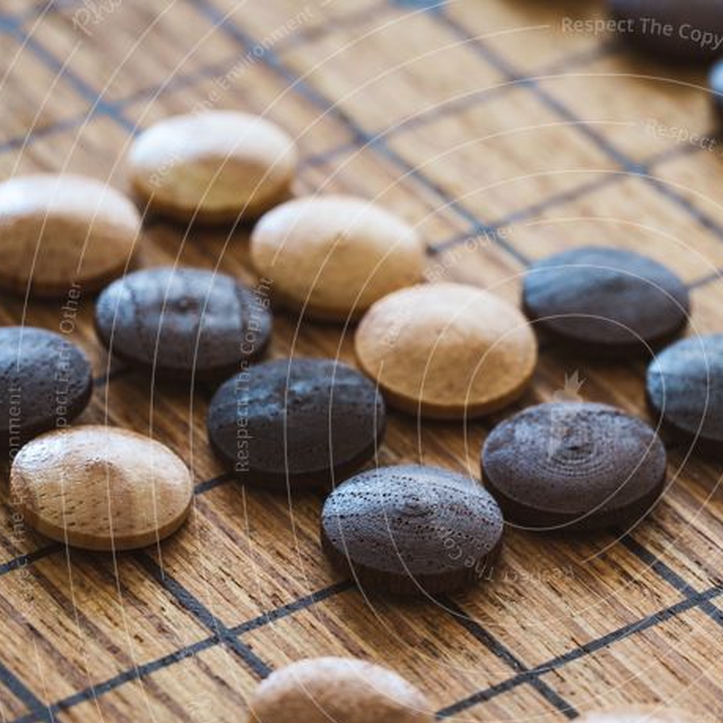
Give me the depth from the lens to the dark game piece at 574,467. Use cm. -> I'd say 30.8 centimeters.
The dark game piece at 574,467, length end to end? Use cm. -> Roughly 2.1 centimeters at its longest.
